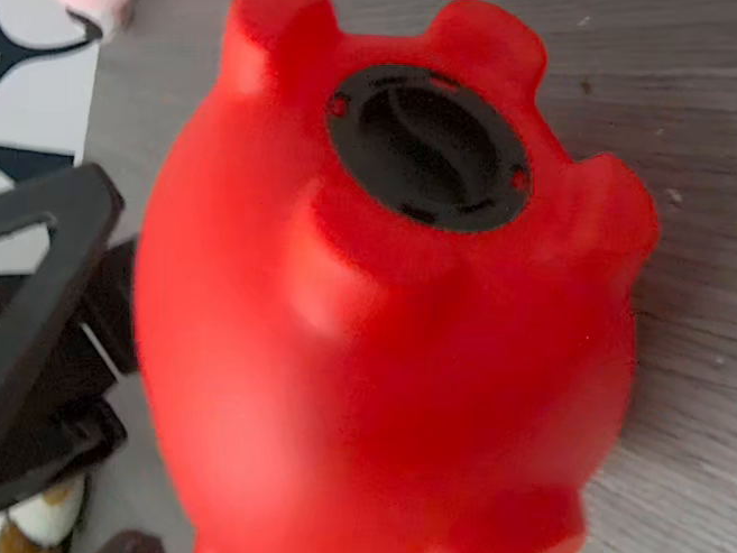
- How far away from the viewer does the point at (410, 104) sit? Round it. Don't use digits.
- Thirteen centimetres.
- How far away from the viewer does the point at (556, 192) sit? Round it. Don't use digits.
- Thirteen centimetres.
- How far away from the viewer does the point at (108, 81) sit? Round it. Don't use digits.
- Sixty-two centimetres.
- How far away from the viewer does the piggy bank @ (388, 370) sit? Round it. Don't use digits.
- Twelve centimetres.
- How far away from the viewer does the point at (717, 2) sit? Round it. Don't use digits.
- Sixteen centimetres.
- How far away from the viewer does the point at (728, 228) sit? Round it. Don't use digits.
- Sixteen centimetres.
